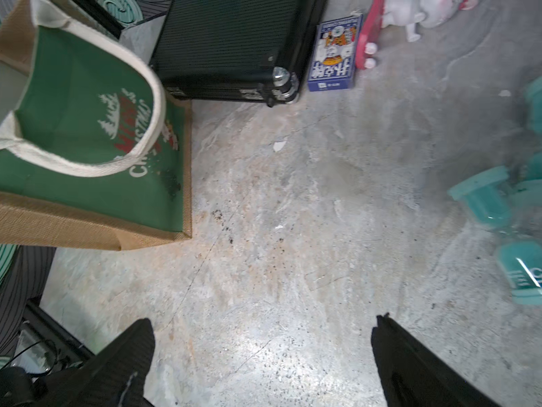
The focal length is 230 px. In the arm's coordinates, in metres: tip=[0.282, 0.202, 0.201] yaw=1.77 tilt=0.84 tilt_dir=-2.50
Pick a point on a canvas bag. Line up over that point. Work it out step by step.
Canvas bag: pixel (126, 209)
Going straight down, the gripper lands at: (332, 292)
Gap right in the image ≈ -0.237 m
Gap up in the image ≈ 0.093 m
Image right, in the arm's axes = (cos(yaw), sin(yaw)) = (cos(1.77), sin(1.77)) = (-0.198, 0.980)
Image up, in the arm's axes = (-sin(yaw), cos(yaw)) = (-0.980, -0.198)
Move = gap right × image right + gap up × image up = -0.237 × (-0.198, 0.980) + 0.093 × (-0.980, -0.198) = (-0.044, -0.251) m
Target = tip + move = (0.282, 0.202) + (-0.044, -0.251) = (0.238, -0.049) m
Distance to move = √((-0.044)² + (-0.251)²) = 0.255 m
Lined up before moving (within 0.02 m)? 0.255 ≥ 0.02, so no
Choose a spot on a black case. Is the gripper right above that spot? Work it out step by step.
Black case: pixel (232, 51)
Going straight down, the gripper lands at: (332, 292)
Gap right in the image ≈ -0.109 m
Gap up in the image ≈ 0.315 m
Image right, in the arm's axes = (cos(yaw), sin(yaw)) = (cos(1.77), sin(1.77)) = (-0.198, 0.980)
Image up, in the arm's axes = (-sin(yaw), cos(yaw)) = (-0.980, -0.198)
Move = gap right × image right + gap up × image up = -0.109 × (-0.198, 0.980) + 0.315 × (-0.980, -0.198) = (-0.287, -0.169) m
Target = tip + move = (0.282, 0.202) + (-0.287, -0.169) = (-0.005, 0.033) m
Distance to move = √((-0.287)² + (-0.169)²) = 0.333 m
Lined up (within 0.02 m)? 0.333 ≥ 0.02, so no
